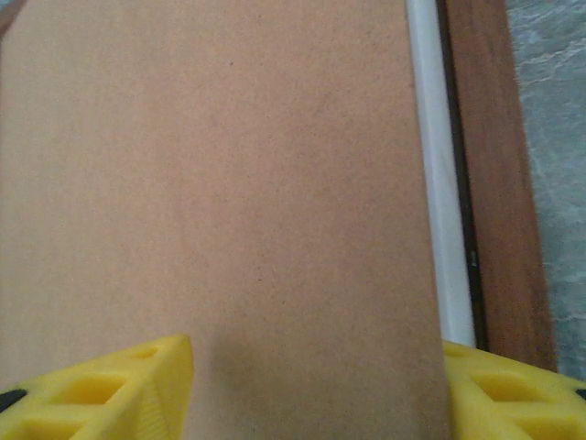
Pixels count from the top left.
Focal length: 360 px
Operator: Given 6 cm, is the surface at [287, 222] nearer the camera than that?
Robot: no
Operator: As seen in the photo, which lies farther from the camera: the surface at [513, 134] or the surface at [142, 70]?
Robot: the surface at [142, 70]
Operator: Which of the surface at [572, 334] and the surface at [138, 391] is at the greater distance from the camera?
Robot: the surface at [572, 334]
